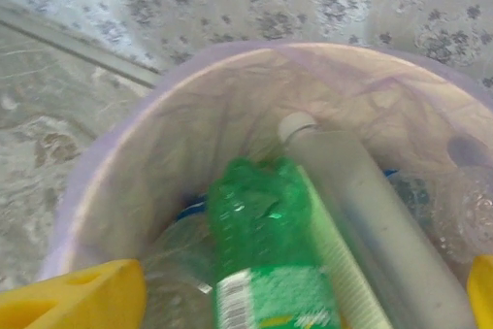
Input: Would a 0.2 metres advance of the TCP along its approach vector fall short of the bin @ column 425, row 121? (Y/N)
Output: N
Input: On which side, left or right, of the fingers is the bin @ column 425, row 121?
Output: Right
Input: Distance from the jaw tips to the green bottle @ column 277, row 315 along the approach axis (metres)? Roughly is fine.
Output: About 0.03 metres
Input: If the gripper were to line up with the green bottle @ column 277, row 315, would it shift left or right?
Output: Left
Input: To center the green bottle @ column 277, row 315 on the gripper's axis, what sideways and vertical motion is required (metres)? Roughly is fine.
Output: 0.01 metres left; 0.05 metres down
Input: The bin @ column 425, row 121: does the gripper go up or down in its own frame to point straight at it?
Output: Down
